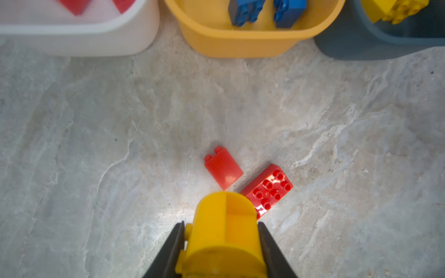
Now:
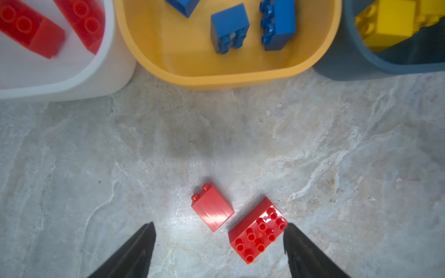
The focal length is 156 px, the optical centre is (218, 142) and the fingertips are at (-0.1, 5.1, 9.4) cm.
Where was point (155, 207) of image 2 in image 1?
[168, 167]
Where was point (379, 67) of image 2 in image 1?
[378, 38]
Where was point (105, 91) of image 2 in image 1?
[130, 48]
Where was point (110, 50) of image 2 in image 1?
[145, 2]
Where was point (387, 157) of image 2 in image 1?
[379, 133]
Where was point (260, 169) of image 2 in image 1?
[267, 137]
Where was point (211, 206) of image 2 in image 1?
[223, 166]
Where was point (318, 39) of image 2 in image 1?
[328, 9]
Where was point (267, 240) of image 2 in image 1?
[273, 199]
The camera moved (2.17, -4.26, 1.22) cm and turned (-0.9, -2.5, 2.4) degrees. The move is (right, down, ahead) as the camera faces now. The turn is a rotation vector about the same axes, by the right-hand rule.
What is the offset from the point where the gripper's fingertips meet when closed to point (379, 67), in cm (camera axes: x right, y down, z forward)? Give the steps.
Match in image 1: (378, 38)
Lens distortion: small
Corrected for the turn = (378, 38) rotated by (0.9, 2.5, -2.4) degrees = (390, 22)
Disparity in y = 22 - 67 = -45 px
Pixels from centre = 22 - 142 = -120 px
Depth = (focal length · move down - pixels from centre · move ahead) / disparity = (156 · (-4.26) - (-120) · 1.22) / (-45) = (-664.56 - (-146.4)) / (-45) = -518.16 / (-45) = 11.5 cm
Right of the camera ≈ 11.8 cm
Down from the camera ≈ -5.2 cm
Offset = (right, down, depth) - fingertips = (11.8, -5.2, 11.5) - (-0.1, 5.1, 9.4) = (11.9, -10.3, 2.1) cm
Is that point where the fingertips would close? no
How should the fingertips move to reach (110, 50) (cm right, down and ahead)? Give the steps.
Match in image 1: (145, 2)
Lens distortion: small, but non-square pixels can throw off triangulation
Depth by eye ≈ 10.8 cm
Right of the camera ≈ -7.5 cm
Down from the camera ≈ -6.0 cm
Offset = (right, down, depth) - fingertips = (-7.5, -6.0, 10.8) - (-0.1, 5.1, 9.4) = (-7.4, -11.1, 1.4) cm
Is that point where the fingertips would close? no
